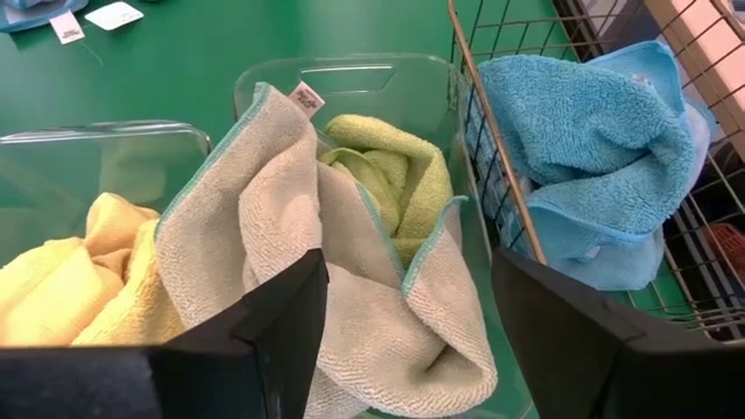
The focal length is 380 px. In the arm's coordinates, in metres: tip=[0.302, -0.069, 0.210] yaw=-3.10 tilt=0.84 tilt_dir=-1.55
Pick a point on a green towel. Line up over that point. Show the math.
Green towel: at (391, 161)
Going straight down, the gripper lands at: (383, 337)
Error right in the image ≈ 0.011 m
Error up in the image ≈ 0.153 m
Image right, in the arm's axes = (cos(yaw), sin(yaw)) = (cos(-3.10), sin(-3.10)) = (-0.999, -0.042)
Image up, in the arm's axes = (-sin(yaw), cos(yaw)) = (0.042, -0.999)
Move = error right * image right + error up * image up = 0.011 * (-0.999, -0.042) + 0.153 * (0.042, -0.999) = (-0.005, -0.153) m
New position = tip + move = (0.302, -0.069) + (-0.005, -0.153) = (0.297, -0.222) m
Distance to move = sqrt((-0.005)^2 + (-0.153)^2) = 0.153 m
Lined up before the move (within 0.02 m)? 0.153 >= 0.02, so no
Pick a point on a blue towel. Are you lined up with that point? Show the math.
Blue towel: at (594, 116)
Going straight down, the gripper lands at: (383, 337)
Error right in the image ≈ 0.142 m
Error up in the image ≈ 0.138 m
Image right, in the arm's axes = (cos(yaw), sin(yaw)) = (cos(-3.10), sin(-3.10)) = (-0.999, -0.042)
Image up, in the arm's axes = (-sin(yaw), cos(yaw)) = (0.042, -0.999)
Move = error right * image right + error up * image up = 0.142 * (-0.999, -0.042) + 0.138 * (0.042, -0.999) = (-0.136, -0.144) m
New position = tip + move = (0.302, -0.069) + (-0.136, -0.144) = (0.166, -0.213) m
Distance to move = sqrt((-0.136)^2 + (-0.144)^2) = 0.198 m
Lined up (within 0.02 m)? 0.198 >= 0.02, so no
